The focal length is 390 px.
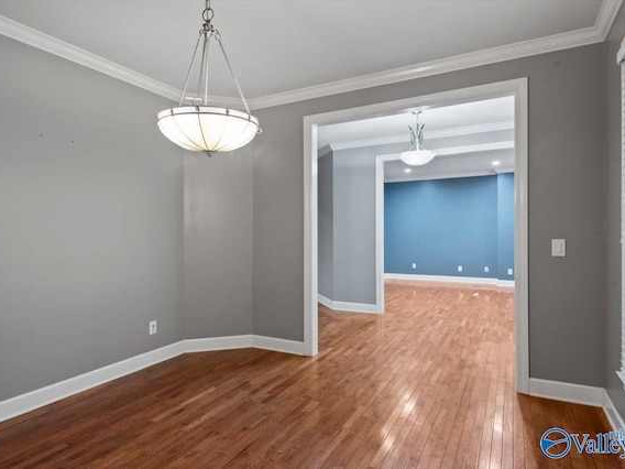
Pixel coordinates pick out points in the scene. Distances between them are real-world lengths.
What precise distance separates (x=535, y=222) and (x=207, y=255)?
3097mm

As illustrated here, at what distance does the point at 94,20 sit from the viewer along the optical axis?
260 cm

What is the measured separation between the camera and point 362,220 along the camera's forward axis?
6.42 meters

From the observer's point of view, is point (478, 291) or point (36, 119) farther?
point (478, 291)

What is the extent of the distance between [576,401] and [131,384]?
349 cm

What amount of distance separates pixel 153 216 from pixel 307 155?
1.66 meters

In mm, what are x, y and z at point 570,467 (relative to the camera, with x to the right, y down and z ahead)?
(1388, 1254, 2119)

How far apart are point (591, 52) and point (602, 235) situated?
4.40 feet

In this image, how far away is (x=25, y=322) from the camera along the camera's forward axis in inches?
107

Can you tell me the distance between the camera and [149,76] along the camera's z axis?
357cm

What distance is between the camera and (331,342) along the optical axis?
4515 millimetres

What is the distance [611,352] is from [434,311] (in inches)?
145

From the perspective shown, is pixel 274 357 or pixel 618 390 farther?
pixel 274 357

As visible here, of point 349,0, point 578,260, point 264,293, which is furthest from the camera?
point 264,293

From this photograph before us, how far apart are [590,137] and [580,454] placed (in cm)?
213

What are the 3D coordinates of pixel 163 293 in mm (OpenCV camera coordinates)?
(-1507, 595, 3864)

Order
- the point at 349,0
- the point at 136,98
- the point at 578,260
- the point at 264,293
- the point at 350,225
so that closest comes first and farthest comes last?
the point at 349,0, the point at 578,260, the point at 136,98, the point at 264,293, the point at 350,225

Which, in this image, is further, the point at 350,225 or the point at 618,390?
the point at 350,225

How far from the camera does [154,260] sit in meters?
3.76

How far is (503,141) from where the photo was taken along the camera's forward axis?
5688mm

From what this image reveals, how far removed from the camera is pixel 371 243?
250 inches

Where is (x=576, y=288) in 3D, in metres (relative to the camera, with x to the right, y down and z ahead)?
(1.96, 0.41, 2.94)

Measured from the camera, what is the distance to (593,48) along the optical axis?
2.88 metres
